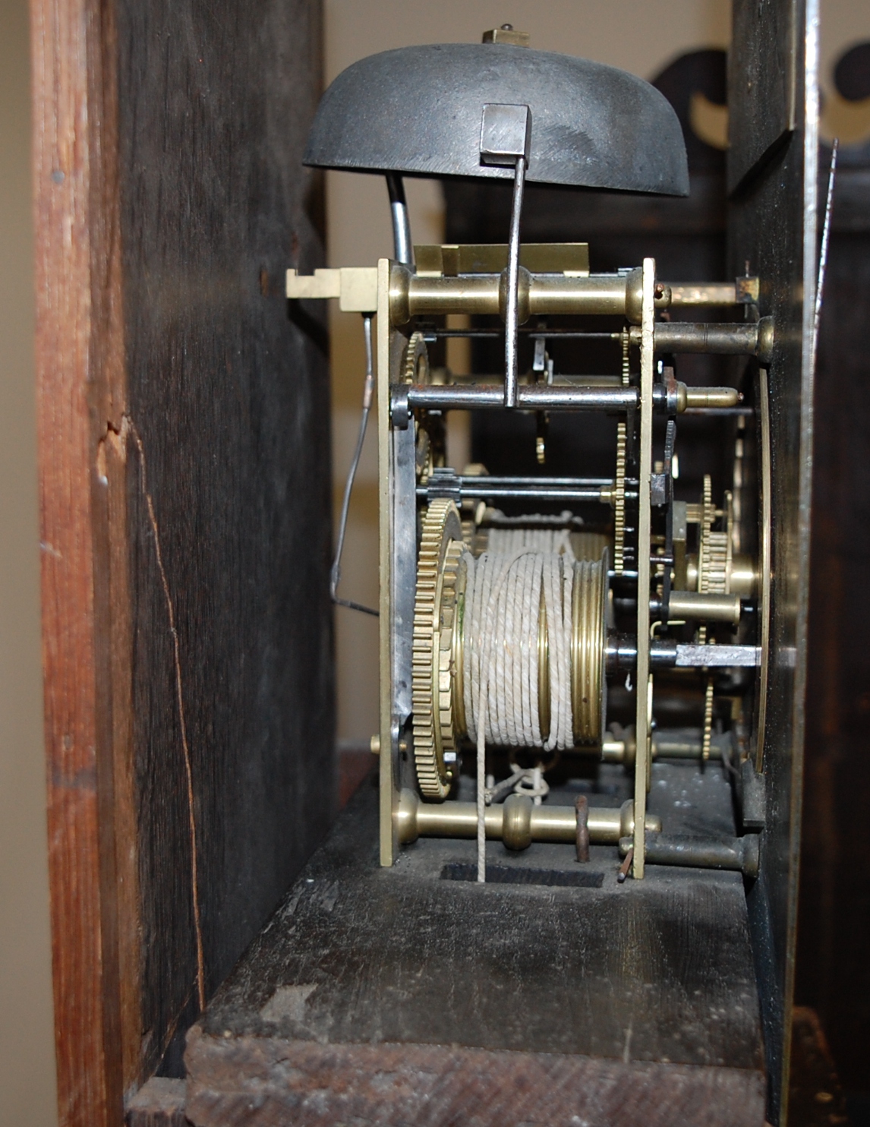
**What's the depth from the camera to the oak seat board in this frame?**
37.3 centimetres

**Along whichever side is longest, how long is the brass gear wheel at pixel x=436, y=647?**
6.9 centimetres

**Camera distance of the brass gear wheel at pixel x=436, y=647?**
41.3 centimetres

